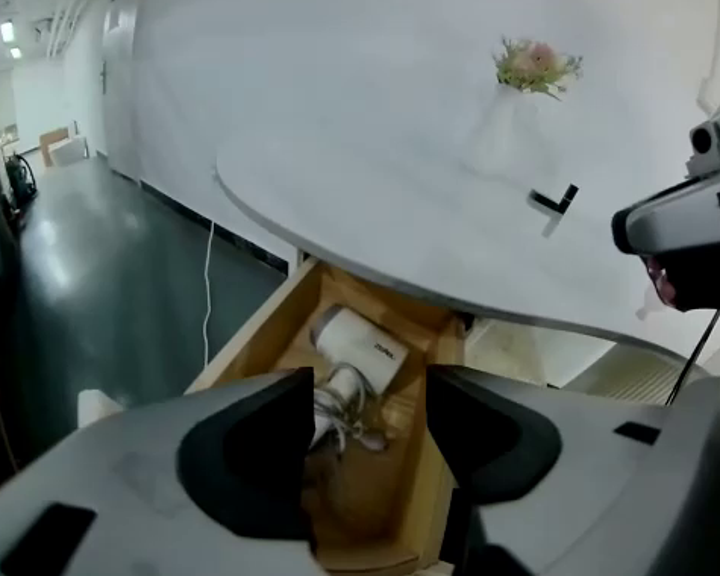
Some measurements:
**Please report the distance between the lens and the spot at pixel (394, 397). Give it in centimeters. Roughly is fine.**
30

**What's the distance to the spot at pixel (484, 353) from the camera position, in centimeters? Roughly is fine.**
50

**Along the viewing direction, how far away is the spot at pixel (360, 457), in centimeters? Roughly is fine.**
24

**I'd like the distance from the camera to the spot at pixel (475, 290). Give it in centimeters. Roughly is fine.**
12

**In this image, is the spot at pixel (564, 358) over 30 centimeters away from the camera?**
yes

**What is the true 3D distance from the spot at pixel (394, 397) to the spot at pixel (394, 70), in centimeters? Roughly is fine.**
77

